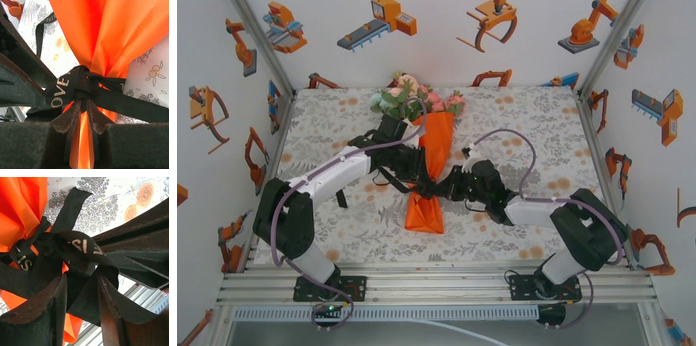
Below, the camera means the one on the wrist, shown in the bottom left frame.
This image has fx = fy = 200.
(1) What depth does the camera see the black ribbon seen at (x=77, y=246) at?
A) 8 cm
B) 5 cm
C) 14 cm
D) 25 cm
Solution: C)
